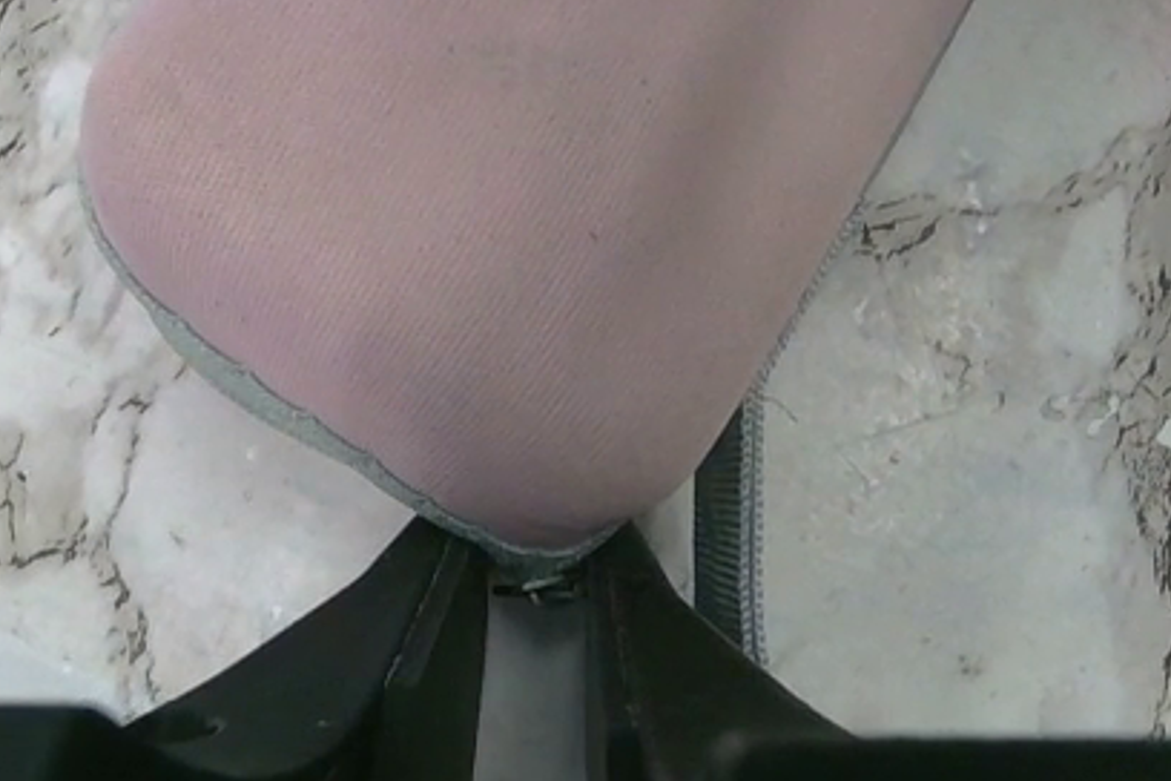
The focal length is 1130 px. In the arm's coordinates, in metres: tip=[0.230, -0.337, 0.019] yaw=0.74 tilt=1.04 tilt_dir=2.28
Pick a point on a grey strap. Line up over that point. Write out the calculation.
Grey strap: at (727, 524)
Going straight down, the gripper lands at: (527, 534)
Gap right in the picture: about 0.027 m
Gap up in the picture: about 0.001 m
Picture right, in the arm's axes = (cos(yaw), sin(yaw)) = (cos(0.74), sin(0.74)) = (0.738, 0.674)
Picture up, in the arm's axes = (-sin(yaw), cos(yaw)) = (-0.674, 0.738)
Move = gap right * picture right + gap up * picture up = 0.027 * (0.738, 0.674) + 0.001 * (-0.674, 0.738) = (0.019, 0.019) m
Goal = tip + move = (0.230, -0.337) + (0.019, 0.019) = (0.249, -0.318) m
Length of the move = sqrt(0.019^2 + 0.019^2) = 0.027 m
Lined up already (within 0.02 m)? 0.027 >= 0.02, so no
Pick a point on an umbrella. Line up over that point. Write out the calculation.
Umbrella: at (569, 64)
Going straight down, the gripper lands at: (527, 534)
Gap right in the picture: about 0.003 m
Gap up in the picture: about 0.039 m
Picture right, in the arm's axes = (cos(yaw), sin(yaw)) = (cos(0.74), sin(0.74)) = (0.738, 0.674)
Picture up, in the arm's axes = (-sin(yaw), cos(yaw)) = (-0.674, 0.738)
Move = gap right * picture right + gap up * picture up = 0.003 * (0.738, 0.674) + 0.039 * (-0.674, 0.738) = (-0.024, 0.031) m
Goal = tip + move = (0.230, -0.337) + (-0.024, 0.031) = (0.206, -0.306) m
Length of the move = sqrt((-0.024)^2 + 0.031^2) = 0.039 m
Lined up already (within 0.02 m)? 0.039 >= 0.02, so no
